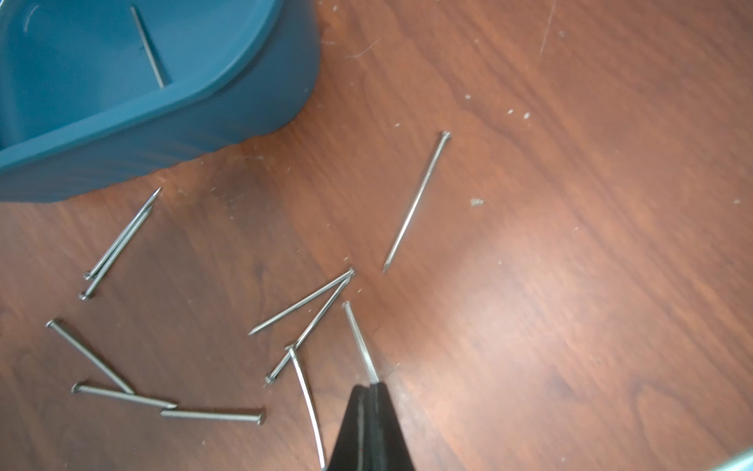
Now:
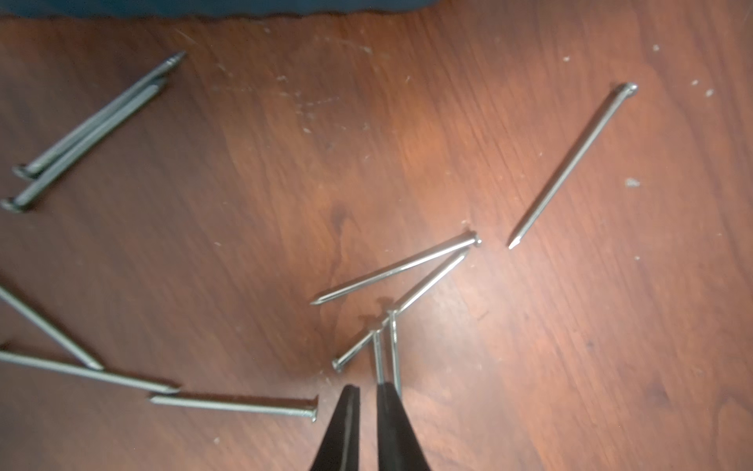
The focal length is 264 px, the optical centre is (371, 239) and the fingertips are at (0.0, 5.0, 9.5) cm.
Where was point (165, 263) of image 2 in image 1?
[162, 318]
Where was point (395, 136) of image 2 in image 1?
[287, 208]
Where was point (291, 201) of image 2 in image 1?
[228, 265]
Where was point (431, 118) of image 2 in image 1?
[308, 190]
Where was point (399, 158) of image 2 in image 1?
[292, 222]
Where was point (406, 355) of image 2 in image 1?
[323, 367]
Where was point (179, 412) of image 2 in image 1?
[179, 422]
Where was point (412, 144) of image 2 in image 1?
[299, 210]
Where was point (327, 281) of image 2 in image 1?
[258, 316]
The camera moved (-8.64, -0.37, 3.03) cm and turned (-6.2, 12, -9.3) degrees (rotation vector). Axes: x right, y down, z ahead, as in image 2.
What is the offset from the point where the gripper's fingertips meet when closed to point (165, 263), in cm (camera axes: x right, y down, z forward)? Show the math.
In image 1: (162, 318)
Lens distortion: small
With the camera's turn undone = (162, 318) rotated by (6.2, -12, 9.3) degrees = (48, 256)
Disparity in x = 48 - 165 = -117 px
Pixels from centre = 48 - 371 = -323 px
Depth = (focal length * move right - pixels from centre * move ahead) / disparity = (264 * (-8.64) - (-323) * 3.03) / (-117) = (-2280.96 - (-978.69)) / (-117) = -1302.27 / (-117) = 11.1 cm
Right of the camera = (x - centre x) * depth / focal length = (165 - 371) * 11.1 / 264 = -8.7 cm
Down from the camera = (y - centre y) * depth / focal length = (263 - 239) * 11.1 / 264 = 1.0 cm
From the fingertips = (right, down, depth) - fingertips = (-8.7, 1.0, 11.1) - (0.0, 5.0, 9.5) = (-8.7, -4.0, 1.6) cm
Is that point where the fingertips would close? no
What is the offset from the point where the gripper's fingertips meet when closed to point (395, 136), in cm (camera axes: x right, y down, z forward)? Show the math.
In image 1: (287, 208)
Lens distortion: small
With the camera's turn undone = (287, 208) rotated by (6.2, -12, 9.3) degrees = (228, 154)
Disparity in x = 228 - 395 = -167 px
Pixels from centre = 228 - 371 = -143 px
Depth = (focal length * move right - pixels from centre * move ahead) / disparity = (264 * (-8.64) - (-143) * 3.03) / (-167) = (-2280.96 - (-433.29)) / (-167) = -1847.67 / (-167) = 11.1 cm
Right of the camera ~ 1.0 cm
Down from the camera ~ -4.1 cm
From the fingertips = (right, down, depth) - fingertips = (1.0, -4.1, 11.1) - (0.0, 5.0, 9.5) = (1.0, -9.1, 1.6) cm
Is that point where the fingertips would close? no
